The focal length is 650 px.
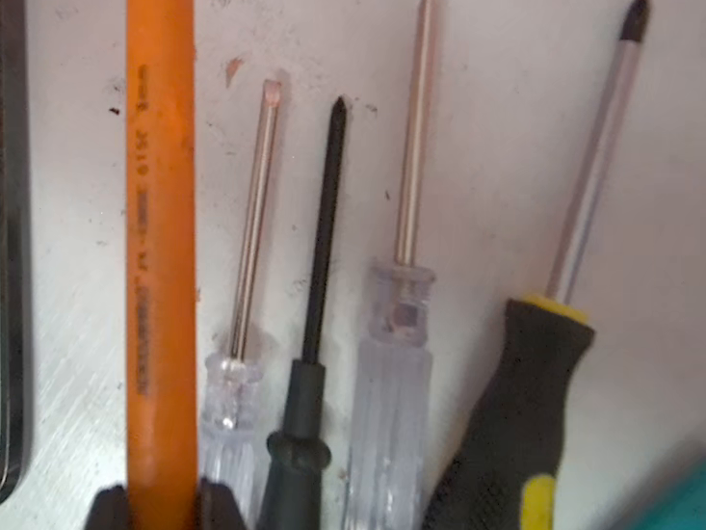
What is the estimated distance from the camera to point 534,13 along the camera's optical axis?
7.13 inches

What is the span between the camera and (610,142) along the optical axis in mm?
181

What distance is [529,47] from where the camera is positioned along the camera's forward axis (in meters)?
0.181

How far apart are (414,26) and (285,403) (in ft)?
0.327

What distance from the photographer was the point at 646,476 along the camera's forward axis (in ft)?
0.614

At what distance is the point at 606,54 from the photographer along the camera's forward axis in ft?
0.598

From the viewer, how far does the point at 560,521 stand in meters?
0.187

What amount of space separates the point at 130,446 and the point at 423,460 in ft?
0.334

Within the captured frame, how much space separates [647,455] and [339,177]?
9.2cm

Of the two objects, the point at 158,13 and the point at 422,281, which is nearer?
the point at 158,13

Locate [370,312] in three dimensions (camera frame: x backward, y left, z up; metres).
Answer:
(-0.183, -0.003, -0.011)

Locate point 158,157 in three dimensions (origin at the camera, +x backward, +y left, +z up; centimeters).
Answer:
(-8.6, 2.7, 1.4)

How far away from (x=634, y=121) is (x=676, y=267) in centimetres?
3.4

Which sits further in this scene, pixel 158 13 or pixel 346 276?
pixel 346 276

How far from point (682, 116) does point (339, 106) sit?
8.0cm

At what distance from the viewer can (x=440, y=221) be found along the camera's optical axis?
183 millimetres

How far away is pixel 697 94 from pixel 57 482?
193 millimetres

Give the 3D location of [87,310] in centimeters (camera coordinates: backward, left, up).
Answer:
(-18.2, 7.7, -1.4)

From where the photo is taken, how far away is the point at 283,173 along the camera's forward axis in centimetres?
18.1

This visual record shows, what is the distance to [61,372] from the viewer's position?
18.2cm
